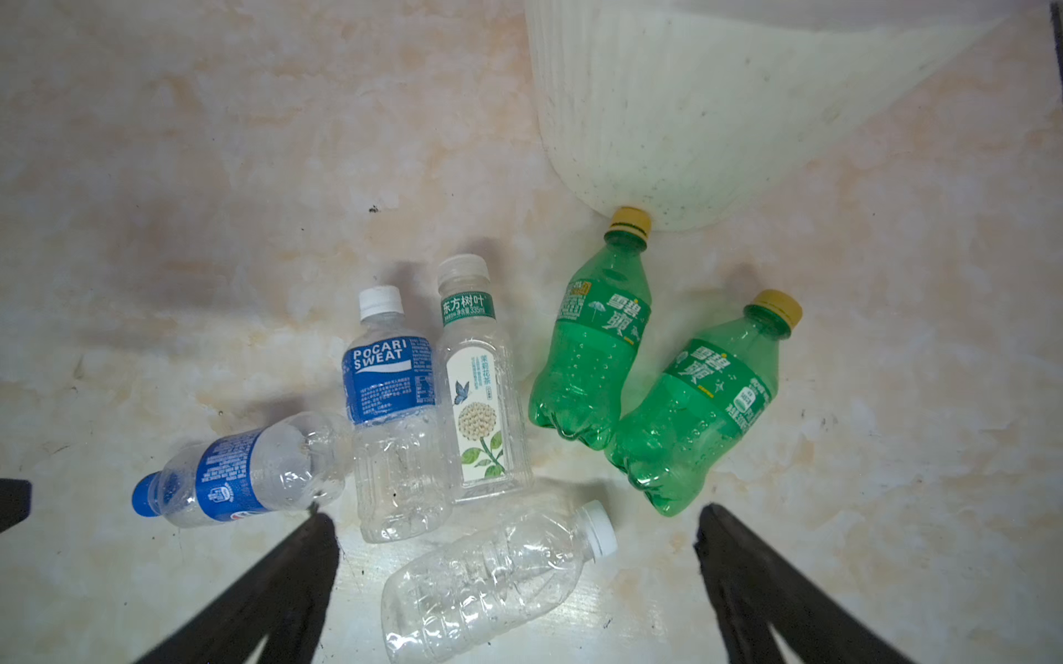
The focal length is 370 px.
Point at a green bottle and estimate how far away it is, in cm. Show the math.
Position in the image: (603, 314)
Edges: (564, 437), (640, 210)
Size in the image = √((640 − 564)² + (437 − 210)²) = 239 px
Physical size ≈ 16.2 cm
Distance = focal length × physical size ÷ size in the image = 370 × 16.2 ÷ 239 = 25.1 cm
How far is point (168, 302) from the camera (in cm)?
33.6
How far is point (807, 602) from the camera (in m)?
0.062
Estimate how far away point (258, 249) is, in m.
0.337
